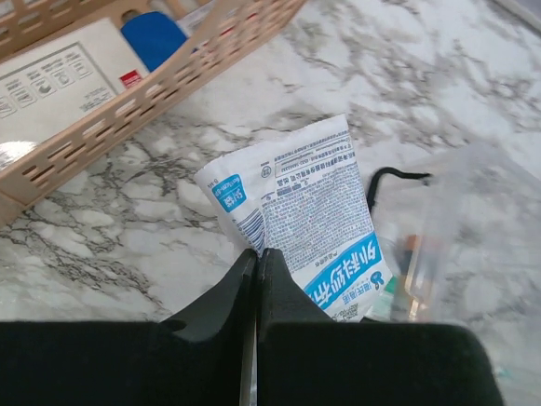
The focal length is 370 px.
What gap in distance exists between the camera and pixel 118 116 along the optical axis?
20.9 cm

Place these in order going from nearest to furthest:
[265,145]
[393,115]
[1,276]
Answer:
[265,145] < [1,276] < [393,115]

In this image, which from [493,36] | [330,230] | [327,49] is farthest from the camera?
[493,36]

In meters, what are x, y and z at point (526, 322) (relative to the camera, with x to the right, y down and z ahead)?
(0.312, 0.146, 0.429)

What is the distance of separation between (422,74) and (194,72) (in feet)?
0.898

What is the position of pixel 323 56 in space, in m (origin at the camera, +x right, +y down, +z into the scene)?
(0.050, -0.138, 0.346)

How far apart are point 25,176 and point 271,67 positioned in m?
0.212

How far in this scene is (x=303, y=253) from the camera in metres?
0.160

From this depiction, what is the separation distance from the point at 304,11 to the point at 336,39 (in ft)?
0.131

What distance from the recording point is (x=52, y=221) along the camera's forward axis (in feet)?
0.788

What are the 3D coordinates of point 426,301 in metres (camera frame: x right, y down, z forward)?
(0.091, 0.057, 0.209)

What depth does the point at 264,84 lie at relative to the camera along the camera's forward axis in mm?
316

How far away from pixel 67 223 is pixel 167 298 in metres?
0.084

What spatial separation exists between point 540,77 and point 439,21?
0.645 feet

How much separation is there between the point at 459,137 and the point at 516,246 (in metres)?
0.156

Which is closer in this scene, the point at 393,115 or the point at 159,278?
the point at 159,278

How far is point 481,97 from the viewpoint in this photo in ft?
1.442

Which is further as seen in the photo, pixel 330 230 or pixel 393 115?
pixel 393 115

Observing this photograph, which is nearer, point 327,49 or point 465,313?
point 327,49

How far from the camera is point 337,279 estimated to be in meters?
0.173

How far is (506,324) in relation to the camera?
1.359ft

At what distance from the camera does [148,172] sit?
0.269 m

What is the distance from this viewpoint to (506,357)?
409 mm
